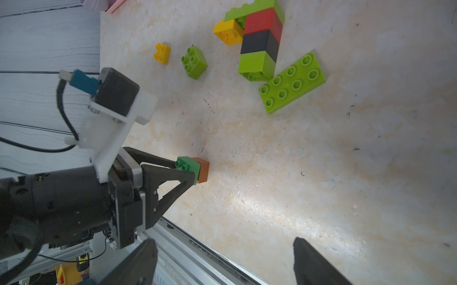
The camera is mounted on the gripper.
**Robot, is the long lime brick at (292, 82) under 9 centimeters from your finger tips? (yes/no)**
No.

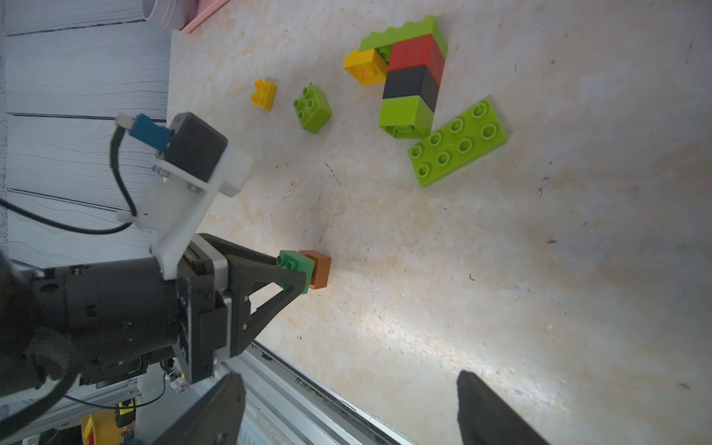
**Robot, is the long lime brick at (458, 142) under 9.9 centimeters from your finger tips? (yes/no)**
No.

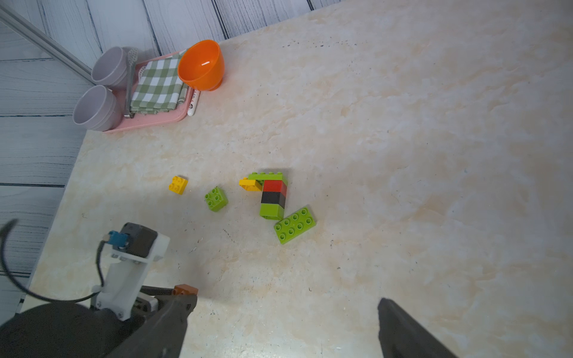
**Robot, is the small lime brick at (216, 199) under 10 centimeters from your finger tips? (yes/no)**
No.

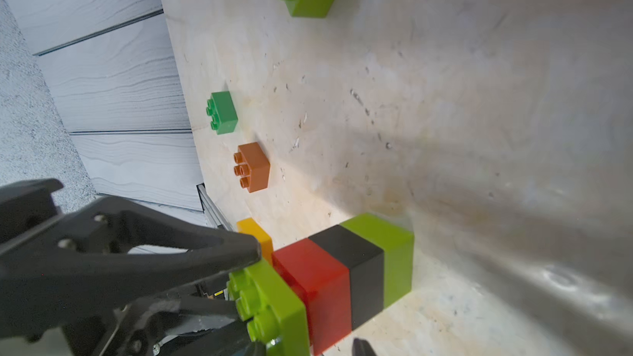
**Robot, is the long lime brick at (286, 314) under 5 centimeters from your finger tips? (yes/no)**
Yes.

